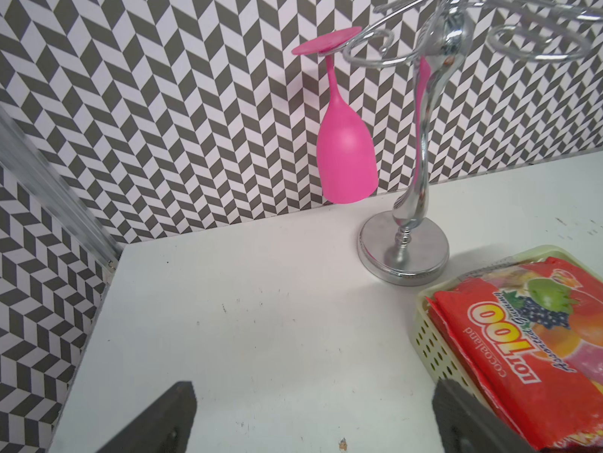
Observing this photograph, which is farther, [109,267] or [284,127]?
[109,267]

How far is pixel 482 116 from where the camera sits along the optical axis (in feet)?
1.607

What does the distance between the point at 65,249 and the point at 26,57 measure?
265mm

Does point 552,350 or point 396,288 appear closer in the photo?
point 552,350

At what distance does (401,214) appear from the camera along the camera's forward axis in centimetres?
36.3

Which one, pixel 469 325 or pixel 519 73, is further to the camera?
pixel 519 73

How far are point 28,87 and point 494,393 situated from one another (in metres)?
0.610

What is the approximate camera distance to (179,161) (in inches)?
16.89

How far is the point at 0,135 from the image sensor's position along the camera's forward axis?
0.348 m

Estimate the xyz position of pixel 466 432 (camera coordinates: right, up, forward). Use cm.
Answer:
(4.5, -5.3, 6.7)

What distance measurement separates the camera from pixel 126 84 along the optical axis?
1.167ft

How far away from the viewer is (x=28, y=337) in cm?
34.1

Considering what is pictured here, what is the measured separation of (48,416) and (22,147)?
35.2 cm

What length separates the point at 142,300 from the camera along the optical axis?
411 mm

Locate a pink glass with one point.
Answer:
(346,157)

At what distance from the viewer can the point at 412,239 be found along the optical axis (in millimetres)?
419

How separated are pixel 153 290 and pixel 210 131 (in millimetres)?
265

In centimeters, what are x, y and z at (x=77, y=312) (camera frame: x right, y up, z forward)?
(-38.4, -13.9, 42.5)
